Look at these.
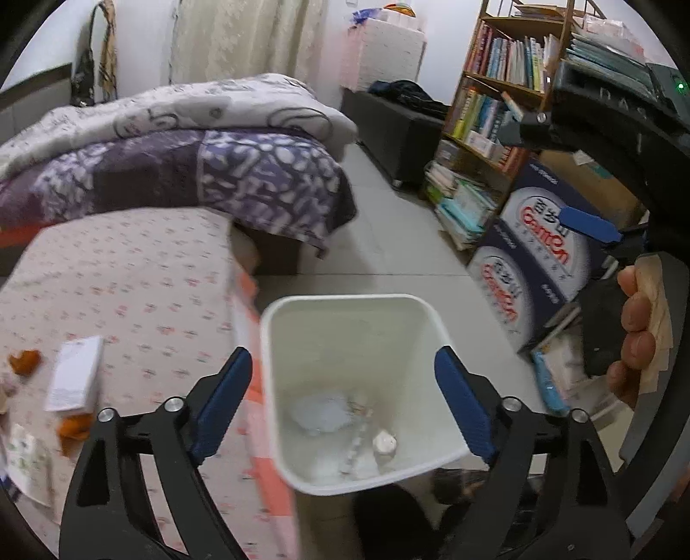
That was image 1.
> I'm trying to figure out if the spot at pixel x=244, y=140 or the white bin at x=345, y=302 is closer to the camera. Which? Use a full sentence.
Looking at the spot at pixel x=244, y=140 and the white bin at x=345, y=302, what sits nearer the lens is the white bin at x=345, y=302.
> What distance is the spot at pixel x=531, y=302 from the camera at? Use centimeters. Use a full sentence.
Along the camera's viewing axis, the spot at pixel x=531, y=302 is 62.3cm out.
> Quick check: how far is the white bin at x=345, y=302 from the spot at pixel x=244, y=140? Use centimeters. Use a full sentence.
Taking depth into account, the white bin at x=345, y=302 and the spot at pixel x=244, y=140 are 39.3cm apart.
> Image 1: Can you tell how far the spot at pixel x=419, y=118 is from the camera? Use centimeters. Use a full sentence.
The spot at pixel x=419, y=118 lies at roughly 97.4cm from the camera.
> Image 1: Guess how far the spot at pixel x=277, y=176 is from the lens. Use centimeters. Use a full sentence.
The spot at pixel x=277, y=176 appears at a camera distance of 45.0cm.
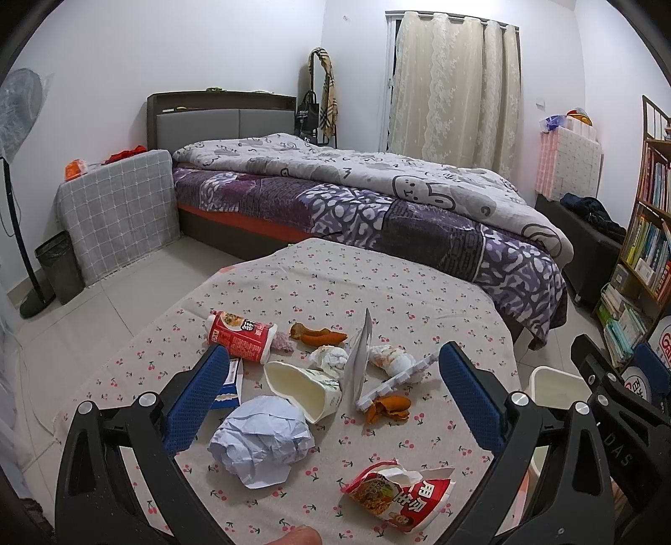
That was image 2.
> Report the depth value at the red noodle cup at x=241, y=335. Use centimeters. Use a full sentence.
The z-distance from the camera to the red noodle cup at x=241, y=335 is 33.1cm.
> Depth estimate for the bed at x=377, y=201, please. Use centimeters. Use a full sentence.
The range from the camera to the bed at x=377, y=201 is 74.0cm.
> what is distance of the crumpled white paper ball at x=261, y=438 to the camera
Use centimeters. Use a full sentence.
The distance between the lens and the crumpled white paper ball at x=261, y=438 is 19.9cm.
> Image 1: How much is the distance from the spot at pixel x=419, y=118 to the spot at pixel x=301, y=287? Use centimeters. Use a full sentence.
distance from the spot at pixel x=419, y=118 to the spot at pixel x=301, y=287 is roughly 89.5cm
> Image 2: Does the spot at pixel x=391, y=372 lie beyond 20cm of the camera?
yes
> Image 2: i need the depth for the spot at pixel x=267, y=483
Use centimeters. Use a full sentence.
Along the camera's viewing axis, the spot at pixel x=267, y=483 is 19.5cm out.
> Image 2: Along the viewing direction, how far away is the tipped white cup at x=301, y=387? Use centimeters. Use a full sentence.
Looking through the camera, the tipped white cup at x=301, y=387 is about 24.8cm away.
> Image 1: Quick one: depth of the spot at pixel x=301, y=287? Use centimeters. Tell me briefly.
The spot at pixel x=301, y=287 sits 70.1cm from the camera.
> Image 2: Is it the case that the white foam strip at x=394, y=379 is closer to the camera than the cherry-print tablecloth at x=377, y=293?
yes
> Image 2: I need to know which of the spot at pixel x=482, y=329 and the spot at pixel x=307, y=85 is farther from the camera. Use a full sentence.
Of the spot at pixel x=482, y=329 and the spot at pixel x=307, y=85, the more remote from the camera is the spot at pixel x=307, y=85.
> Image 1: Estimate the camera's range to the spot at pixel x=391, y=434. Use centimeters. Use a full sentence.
The spot at pixel x=391, y=434 has a depth from the camera of 43.1cm.
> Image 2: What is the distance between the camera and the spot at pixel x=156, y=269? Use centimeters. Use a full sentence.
The estimated depth of the spot at pixel x=156, y=269 from the camera is 101.9cm.
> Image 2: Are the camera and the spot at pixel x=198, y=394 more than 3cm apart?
yes
